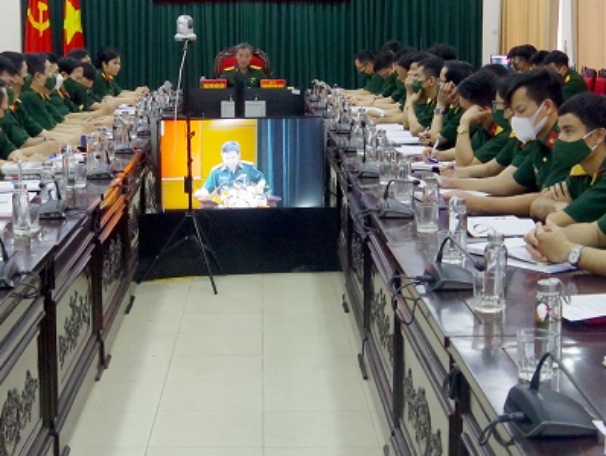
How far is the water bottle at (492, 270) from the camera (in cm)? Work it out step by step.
Edges: (500, 233), (484, 314)
Real size ≈ 21.4 cm
Size in the image = √((500 - 484)² + (314 - 233)²) = 83 px
Focal length ≈ 1140 px
Depth = focal length × real size / size in the image = 1140 × 21.4 / 83 = 293.9 cm
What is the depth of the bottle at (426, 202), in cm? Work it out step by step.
Edges: (427, 176), (428, 233)
Real size ≈ 20.3 cm
Size in the image = √((428 - 427)² + (233 - 176)²) = 57 px
Depth = focal length × real size / size in the image = 1140 × 20.3 / 57 = 406.0 cm
